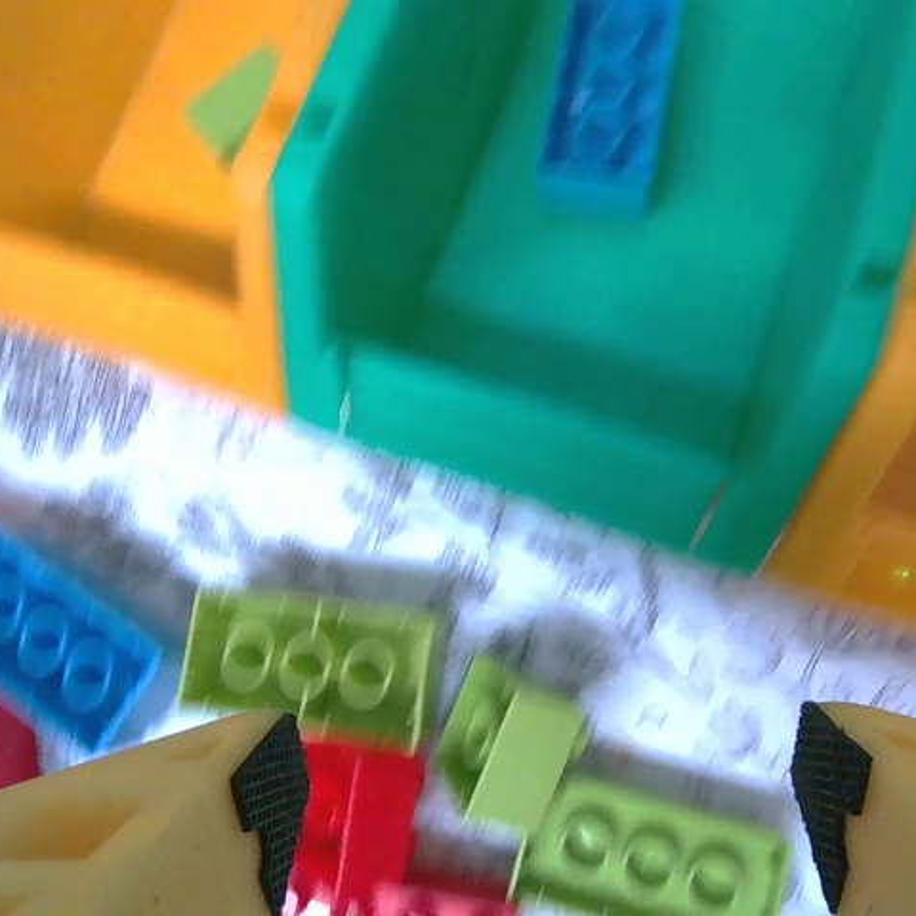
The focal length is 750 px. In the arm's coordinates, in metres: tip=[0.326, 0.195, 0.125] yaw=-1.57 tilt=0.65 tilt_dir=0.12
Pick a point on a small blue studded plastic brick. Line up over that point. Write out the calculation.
Small blue studded plastic brick: at (50, 647)
Where the gripper would land: (584, 673)
Error right in the picture: about -0.141 m
Error up in the picture: about 0.008 m
Picture right, in the arm's axes = (cos(yaw), sin(yaw)) = (cos(-1.57), sin(-1.57)) = (0.001, -1.000)
Picture up, in the arm's axes = (-sin(yaw), cos(yaw)) = (1.000, 0.001)
Move = error right * picture right + error up * picture up = -0.141 * (0.001, -1.000) + 0.008 * (1.000, 0.001) = (0.008, 0.141) m
New position = tip + move = (0.326, 0.195) + (0.008, 0.141) = (0.334, 0.336) m
Length of the move = sqrt(0.008^2 + 0.141^2) = 0.141 m
Lined up already (within 0.02 m)? 0.141 >= 0.02, so no
